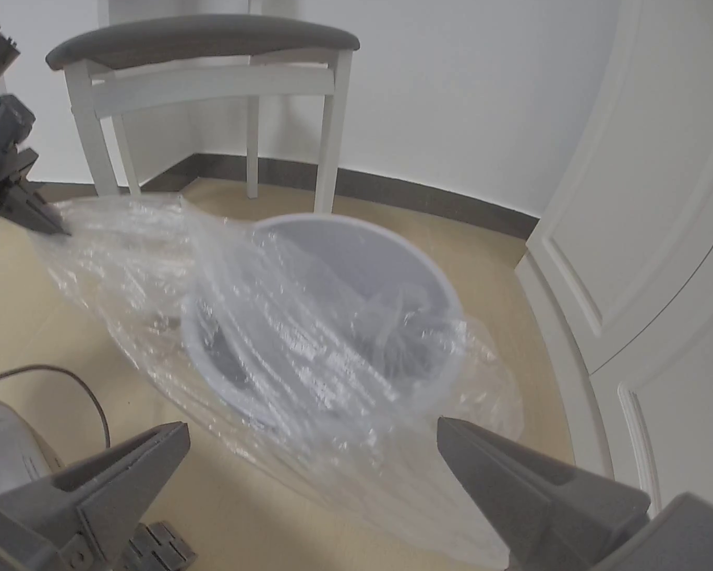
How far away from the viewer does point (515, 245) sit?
From the lens, point (515, 245) is about 87.2cm away.
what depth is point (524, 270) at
Point (524, 270) appears at a camera distance of 69.7cm.
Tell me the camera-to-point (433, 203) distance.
Along the camera's viewing axis, point (433, 203) is 85.8cm out.
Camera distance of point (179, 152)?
Looking through the camera, point (179, 152) is about 68.0cm away.
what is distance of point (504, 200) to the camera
The depth of point (504, 200) is 82.5cm.
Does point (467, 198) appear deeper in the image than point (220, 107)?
Yes
